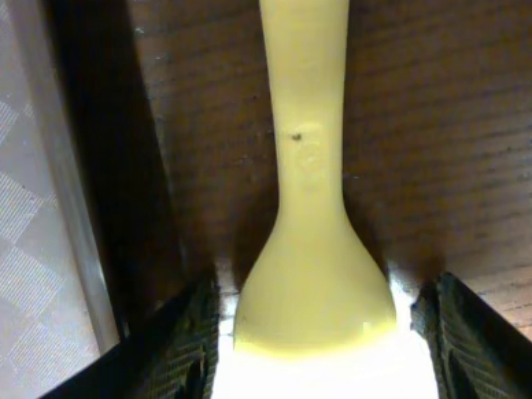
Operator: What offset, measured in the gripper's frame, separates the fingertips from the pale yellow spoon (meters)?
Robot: 0.000 m to the right, 0.008 m up and 0.006 m back
